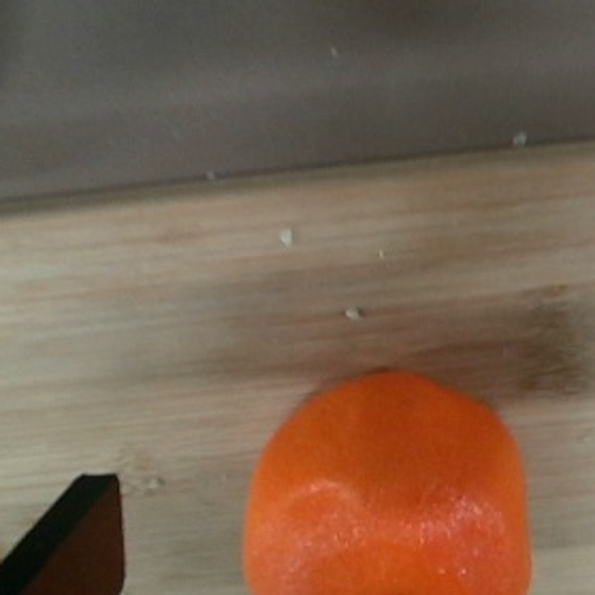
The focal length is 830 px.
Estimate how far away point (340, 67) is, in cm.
21.2
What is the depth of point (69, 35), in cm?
20.7
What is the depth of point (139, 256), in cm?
21.5
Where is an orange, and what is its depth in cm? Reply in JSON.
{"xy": [389, 519], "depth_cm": 18.0}
